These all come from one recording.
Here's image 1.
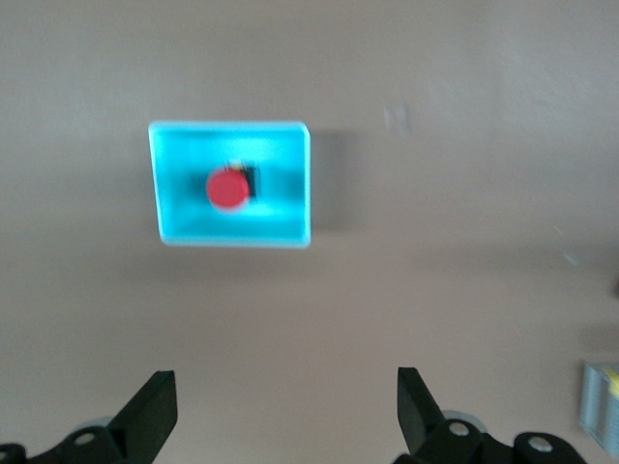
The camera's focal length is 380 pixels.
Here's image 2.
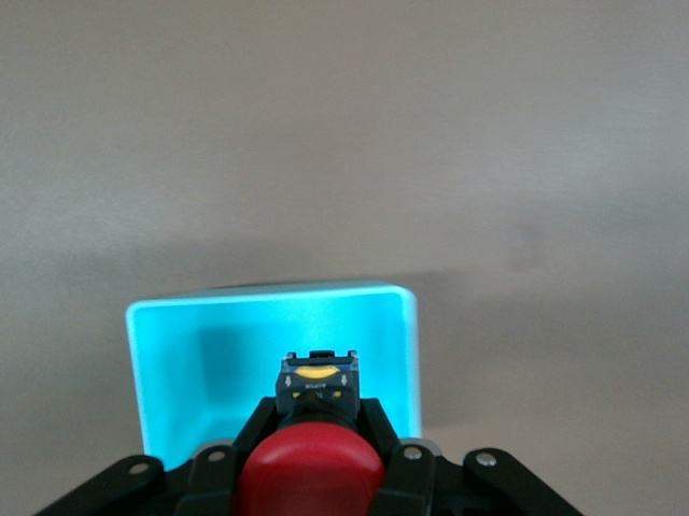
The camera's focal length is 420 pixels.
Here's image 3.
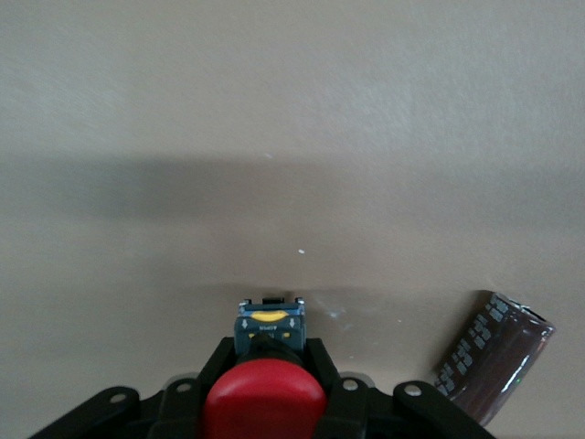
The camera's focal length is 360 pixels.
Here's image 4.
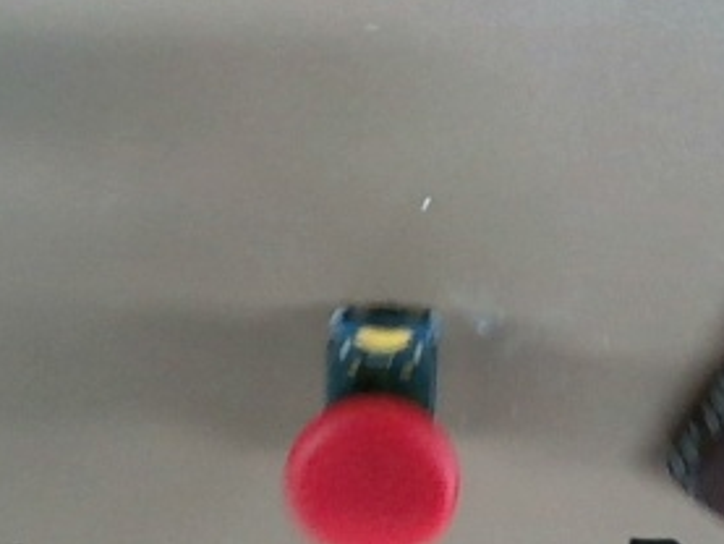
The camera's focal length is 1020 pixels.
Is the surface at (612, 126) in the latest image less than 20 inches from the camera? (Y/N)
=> Y
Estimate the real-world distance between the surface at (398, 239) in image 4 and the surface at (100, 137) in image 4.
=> 3.5 inches
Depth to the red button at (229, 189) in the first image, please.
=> 13.2 inches
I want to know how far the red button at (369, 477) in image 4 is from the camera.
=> 9.1 inches
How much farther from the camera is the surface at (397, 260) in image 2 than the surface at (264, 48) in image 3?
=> 4.4 inches
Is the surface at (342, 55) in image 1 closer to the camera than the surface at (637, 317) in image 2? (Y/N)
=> N
